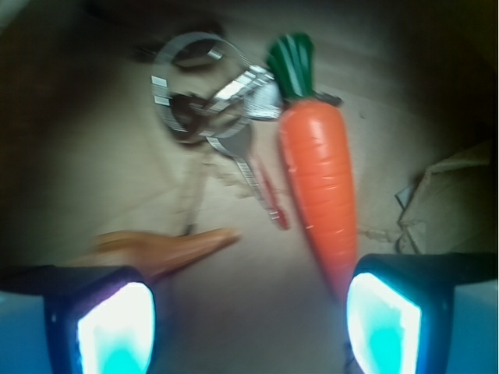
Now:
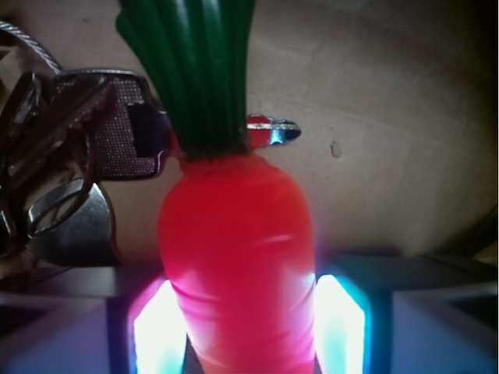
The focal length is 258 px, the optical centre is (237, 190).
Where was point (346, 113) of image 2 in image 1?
[367, 99]
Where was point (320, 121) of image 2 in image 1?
[355, 102]
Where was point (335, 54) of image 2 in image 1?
[362, 75]
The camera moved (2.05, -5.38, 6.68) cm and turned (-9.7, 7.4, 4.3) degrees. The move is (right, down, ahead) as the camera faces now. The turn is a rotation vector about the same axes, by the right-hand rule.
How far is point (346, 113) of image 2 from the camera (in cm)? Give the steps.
Same point in image 1: (367, 99)
Lens distortion: small
Corrected for the turn = (367, 99) rotated by (9.7, -7.4, -4.3) degrees = (327, 44)
Parallax in y = 44 - 113 = -69 px
Pixels from centre = 44 - 190 = -146 px
Depth = (focal length * move down - pixels from centre * move ahead) / parallax = (258 * (-5.38) - (-146) * 6.68) / (-69) = (-1388.04 - (-975.28)) / (-69) = -412.76 / (-69) = 6.0 cm
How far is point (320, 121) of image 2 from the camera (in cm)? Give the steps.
Same point in image 1: (355, 102)
Lens distortion: small
Corrected for the turn = (355, 102) rotated by (9.7, -7.4, -4.3) degrees = (315, 48)
Parallax in y = 48 - 121 = -73 px
Pixels from centre = 48 - 190 = -142 px
Depth = (focal length * move down - pixels from centre * move ahead) / parallax = (258 * (-5.38) - (-142) * 6.68) / (-73) = (-1388.04 - (-948.56)) / (-73) = -439.48 / (-73) = 6.0 cm
